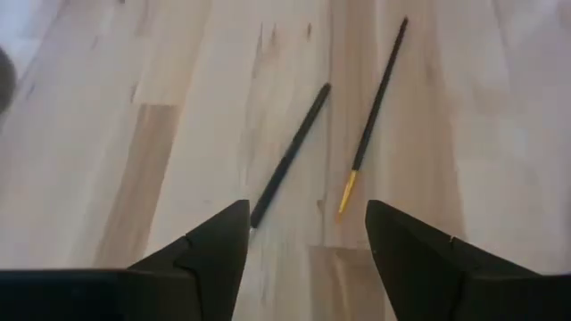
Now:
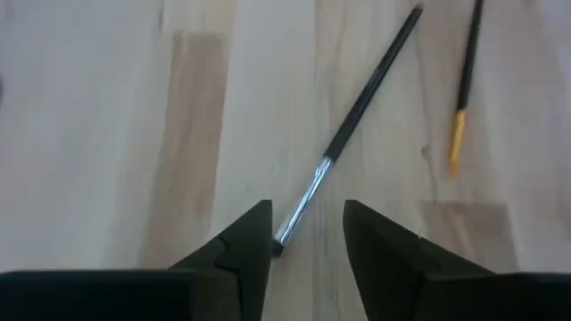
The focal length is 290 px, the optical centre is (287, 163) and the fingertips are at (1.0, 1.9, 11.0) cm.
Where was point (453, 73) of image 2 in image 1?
[354, 139]
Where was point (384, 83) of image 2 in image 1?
[297, 155]
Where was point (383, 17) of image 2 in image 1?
[304, 80]
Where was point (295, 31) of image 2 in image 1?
[232, 104]
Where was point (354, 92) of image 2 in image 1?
[271, 156]
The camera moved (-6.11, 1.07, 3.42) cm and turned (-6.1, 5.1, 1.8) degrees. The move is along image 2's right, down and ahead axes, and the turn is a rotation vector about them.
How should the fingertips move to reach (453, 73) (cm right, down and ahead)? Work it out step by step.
In image 1: (354, 139)
Lens distortion: small
Corrected for the turn = (354, 139) rotated by (6.1, -5.1, -1.8) degrees = (327, 106)
Parallax in x = 327 - 453 = -126 px
Pixels from centre = 327 - 287 = 40 px
Depth = (focal length * move right - pixels from centre * move ahead) / parallax = (290 * (-6.11) - 40 * 3.42) / (-126) = (-1771.9 - 136.8) / (-126) = -1908.7 / (-126) = 15.1 cm
Right of the camera = (x - centre x) * depth / focal length = (453 - 287) * 15.1 / 290 = 8.6 cm
Down from the camera = (y - centre y) * depth / focal length = (73 - 163) * 15.1 / 290 = -4.7 cm
From the fingertips = (right, down, depth) - fingertips = (8.6, -4.7, 15.1) - (1.0, 1.9, 11.0) = (7.6, -6.6, 4.1) cm
Between the fingers? no
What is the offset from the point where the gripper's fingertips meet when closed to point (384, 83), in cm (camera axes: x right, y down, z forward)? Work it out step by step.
In image 1: (297, 155)
Lens distortion: small
Corrected for the turn = (297, 155) rotated by (6.1, -5.1, -1.8) degrees = (270, 124)
Parallax in x = 270 - 384 = -114 px
Pixels from centre = 270 - 287 = -17 px
Depth = (focal length * move right - pixels from centre * move ahead) / parallax = (290 * (-6.11) - (-17) * 3.42) / (-114) = (-1771.9 - (-58.14)) / (-114) = -1713.76 / (-114) = 15.0 cm
Right of the camera = (x - centre x) * depth / focal length = (384 - 287) * 15.0 / 290 = 5.0 cm
Down from the camera = (y - centre y) * depth / focal length = (83 - 163) * 15.0 / 290 = -4.1 cm
From the fingertips = (right, down, depth) - fingertips = (5.0, -4.1, 15.0) - (1.0, 1.9, 11.0) = (4.0, -6.0, 4.0) cm
Between the fingers? no
